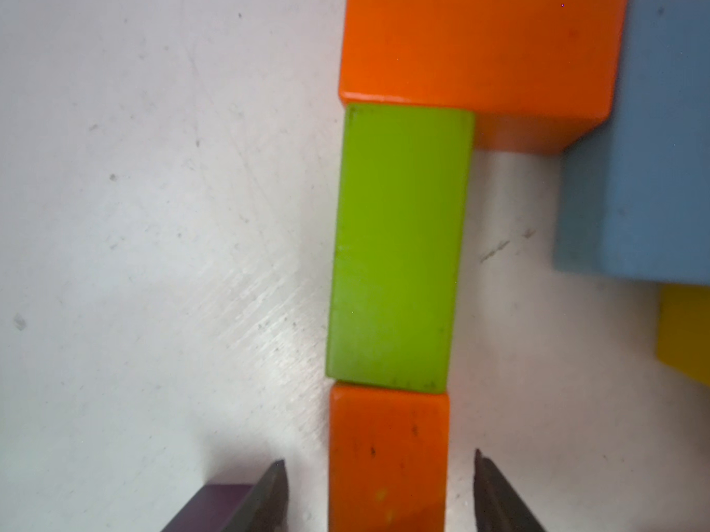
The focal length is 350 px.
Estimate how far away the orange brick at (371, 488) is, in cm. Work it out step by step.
Physical span: about 2.9 cm
Edges: (329, 488), (446, 490)
Apparent span = sqrt((446 - 329)^2 + (490 - 488)^2) = 117 px
Depth = focal length * physical span / apparent span = 350 * 2.9 / 117 = 8.7 cm
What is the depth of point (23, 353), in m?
0.126
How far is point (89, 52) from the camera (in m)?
0.115
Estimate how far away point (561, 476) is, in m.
0.113
